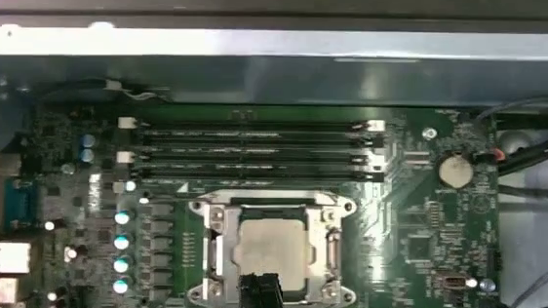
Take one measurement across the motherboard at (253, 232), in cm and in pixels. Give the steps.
Actual size ≈ 28.4 cm
Edge pixels: (35, 236), (497, 228)
Size in pixels = √((497 - 35)² + (236 - 228)²) = 462 px
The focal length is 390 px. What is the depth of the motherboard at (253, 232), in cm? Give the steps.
Depth = focal length · actual size / size in pixels = 390 · 28.4 / 462 = 24.0 cm
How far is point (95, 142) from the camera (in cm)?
24.0
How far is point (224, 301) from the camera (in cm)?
22.9
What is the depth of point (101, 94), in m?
0.217
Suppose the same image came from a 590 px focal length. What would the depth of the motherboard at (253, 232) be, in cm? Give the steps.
Depth = focal length · actual size / size in pixels = 590 · 28.4 / 462 = 36.3 cm
